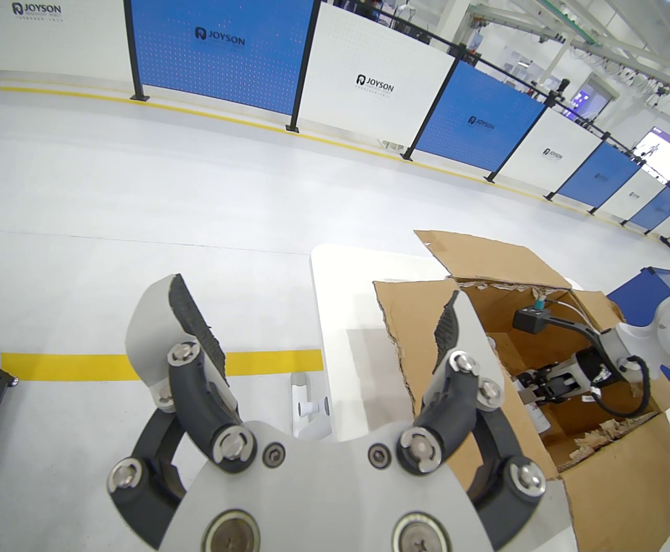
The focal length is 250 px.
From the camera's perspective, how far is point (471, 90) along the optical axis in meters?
2.436

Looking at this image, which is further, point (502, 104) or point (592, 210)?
point (592, 210)

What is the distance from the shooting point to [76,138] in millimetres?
1567

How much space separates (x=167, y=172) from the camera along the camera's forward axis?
5.294 feet

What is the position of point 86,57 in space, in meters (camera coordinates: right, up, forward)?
(-1.995, 1.877, 1.832)

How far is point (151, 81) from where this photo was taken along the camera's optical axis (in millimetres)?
2081

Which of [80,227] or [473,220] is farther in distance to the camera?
[473,220]

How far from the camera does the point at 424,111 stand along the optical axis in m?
2.613

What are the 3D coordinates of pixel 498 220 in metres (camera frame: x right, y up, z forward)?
(1.870, 0.668, 2.655)

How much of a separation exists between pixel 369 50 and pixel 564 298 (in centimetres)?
276.1

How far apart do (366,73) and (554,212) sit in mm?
3329

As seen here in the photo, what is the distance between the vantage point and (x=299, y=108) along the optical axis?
249.3 cm

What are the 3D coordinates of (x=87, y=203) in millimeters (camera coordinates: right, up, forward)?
(-1278, 423, 1269)

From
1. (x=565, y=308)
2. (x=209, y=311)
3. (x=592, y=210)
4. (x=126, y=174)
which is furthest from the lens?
(x=592, y=210)

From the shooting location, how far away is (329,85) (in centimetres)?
237.2

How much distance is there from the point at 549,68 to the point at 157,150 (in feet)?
19.886

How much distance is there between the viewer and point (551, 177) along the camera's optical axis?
327.8 cm

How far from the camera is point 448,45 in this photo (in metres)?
2.181

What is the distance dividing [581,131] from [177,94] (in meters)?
4.570

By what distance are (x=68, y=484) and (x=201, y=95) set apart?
9.434ft

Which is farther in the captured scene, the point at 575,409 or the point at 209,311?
the point at 209,311

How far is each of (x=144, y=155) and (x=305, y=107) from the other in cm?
161.7

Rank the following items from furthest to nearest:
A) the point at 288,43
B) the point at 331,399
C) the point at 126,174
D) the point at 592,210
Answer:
the point at 592,210
the point at 288,43
the point at 126,174
the point at 331,399
